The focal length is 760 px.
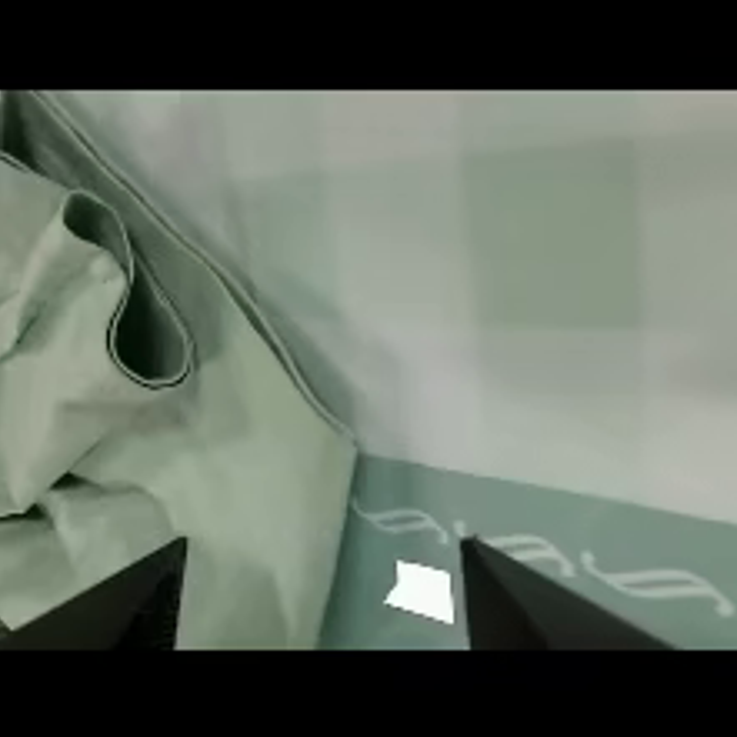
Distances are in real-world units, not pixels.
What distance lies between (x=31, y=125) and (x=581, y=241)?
8.00 inches

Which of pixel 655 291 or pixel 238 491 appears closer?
pixel 655 291

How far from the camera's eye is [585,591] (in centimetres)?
20.0

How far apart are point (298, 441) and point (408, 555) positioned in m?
0.050

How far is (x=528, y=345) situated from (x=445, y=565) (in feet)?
0.246

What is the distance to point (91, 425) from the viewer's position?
25.9cm

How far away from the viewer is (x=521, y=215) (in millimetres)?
186

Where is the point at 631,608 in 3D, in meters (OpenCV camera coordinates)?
(0.066, 0.060, 0.193)

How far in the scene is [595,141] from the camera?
0.566 feet

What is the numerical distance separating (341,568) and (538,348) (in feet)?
0.356

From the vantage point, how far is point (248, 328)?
24.5 cm

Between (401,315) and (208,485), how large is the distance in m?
0.105

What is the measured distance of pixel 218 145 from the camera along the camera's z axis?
0.767 feet

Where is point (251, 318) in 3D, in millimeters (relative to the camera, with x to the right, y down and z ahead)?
(-38, -16, 246)

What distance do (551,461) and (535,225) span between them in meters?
0.059

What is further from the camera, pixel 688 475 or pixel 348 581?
pixel 348 581

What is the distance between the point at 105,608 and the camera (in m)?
0.141

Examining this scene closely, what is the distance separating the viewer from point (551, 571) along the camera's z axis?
205mm

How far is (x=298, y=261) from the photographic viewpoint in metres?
0.228

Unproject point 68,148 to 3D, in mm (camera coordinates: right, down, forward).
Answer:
(-106, -78, 268)
